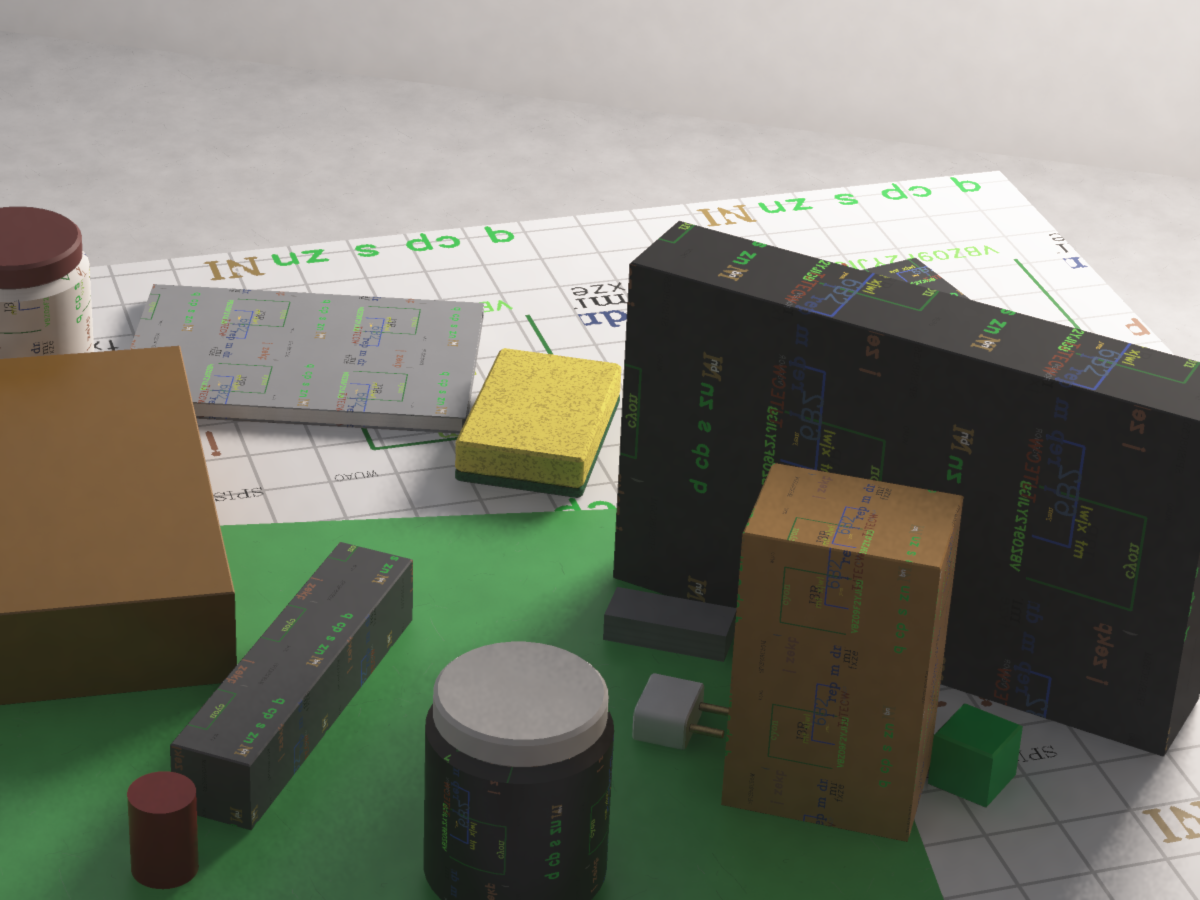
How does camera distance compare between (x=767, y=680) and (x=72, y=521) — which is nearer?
(x=767, y=680)

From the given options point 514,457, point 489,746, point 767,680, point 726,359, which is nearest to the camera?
point 489,746

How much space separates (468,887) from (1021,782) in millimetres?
293

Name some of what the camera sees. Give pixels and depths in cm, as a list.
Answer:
- block (975,755): 142.4 cm
- box (839,649): 136.4 cm

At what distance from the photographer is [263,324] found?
1.792 metres

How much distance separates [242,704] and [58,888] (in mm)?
125

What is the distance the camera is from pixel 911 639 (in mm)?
1351

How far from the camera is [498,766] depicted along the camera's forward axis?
129.9 cm

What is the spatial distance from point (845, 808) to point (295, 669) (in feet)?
0.897

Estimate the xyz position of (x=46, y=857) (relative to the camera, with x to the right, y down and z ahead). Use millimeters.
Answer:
(-256, 188, 1374)

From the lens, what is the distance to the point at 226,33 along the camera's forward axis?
4.203m

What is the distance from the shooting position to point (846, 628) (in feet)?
4.454

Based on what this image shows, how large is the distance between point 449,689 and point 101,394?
393 millimetres

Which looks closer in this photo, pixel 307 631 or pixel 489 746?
pixel 489 746

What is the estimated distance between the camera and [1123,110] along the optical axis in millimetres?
3990

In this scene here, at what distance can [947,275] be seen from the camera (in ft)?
6.255

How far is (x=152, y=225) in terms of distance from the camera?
3.776 metres

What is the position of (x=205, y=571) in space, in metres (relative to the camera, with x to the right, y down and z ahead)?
(-0.197, 0.061, 1.483)
